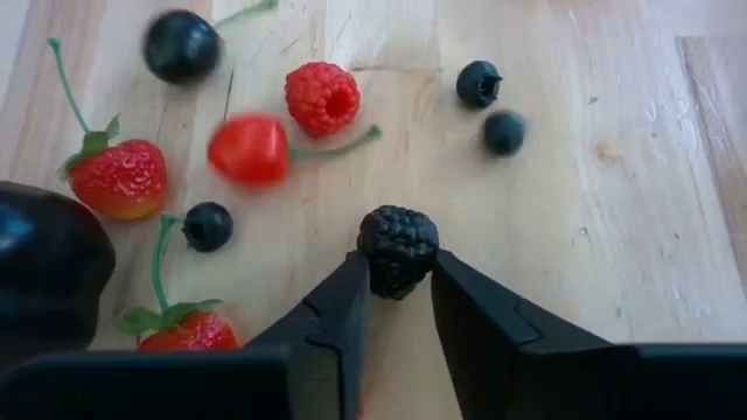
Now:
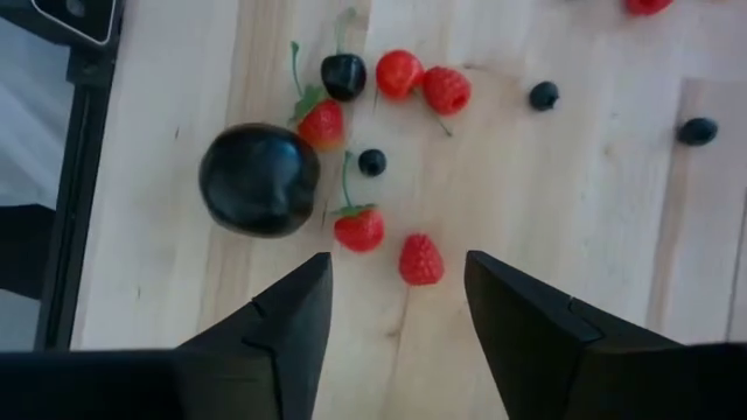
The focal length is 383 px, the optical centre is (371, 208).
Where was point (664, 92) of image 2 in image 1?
[657, 59]
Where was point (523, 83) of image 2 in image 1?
[443, 77]
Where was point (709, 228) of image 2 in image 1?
out of view
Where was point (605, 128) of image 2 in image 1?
[586, 120]
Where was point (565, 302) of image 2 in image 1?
on the gripper
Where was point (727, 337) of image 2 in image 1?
out of view
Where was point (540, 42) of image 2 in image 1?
[458, 22]
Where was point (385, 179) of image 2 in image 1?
[243, 251]
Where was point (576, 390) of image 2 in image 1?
on the gripper
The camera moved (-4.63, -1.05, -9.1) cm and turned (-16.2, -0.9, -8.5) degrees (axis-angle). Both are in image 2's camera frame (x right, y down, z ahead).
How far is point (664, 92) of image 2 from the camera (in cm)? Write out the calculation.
In image 1: (657, 59)
Lens distortion: small
Corrected for the turn = (657, 59) rotated by (16.2, 0.9, 8.5) degrees = (743, -32)
Shift in y = -32 - 92 = -124 px
Pixels from centre = -32 - 208 = -240 px
Depth = (focal length * move down - pixels from centre * move ahead) / shift = (383 * (-1.05) - (-240) * (-9.1)) / (-124) = (-402.15 - 2184) / (-124) = -2586.15 / (-124) = 20.9 cm
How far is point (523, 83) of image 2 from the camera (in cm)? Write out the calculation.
In image 1: (443, 77)
Lens distortion: small
Corrected for the turn = (443, 77) rotated by (16.2, 0.9, 8.5) degrees = (491, -46)
Shift in y = -46 - 83 = -129 px
Pixels from centre = -46 - 208 = -254 px
Depth = (focal length * move down - pixels from centre * move ahead) / shift = (383 * (-1.05) - (-254) * (-9.1)) / (-129) = (-402.15 - 2311.4) / (-129) = -2713.55 / (-129) = 21.0 cm
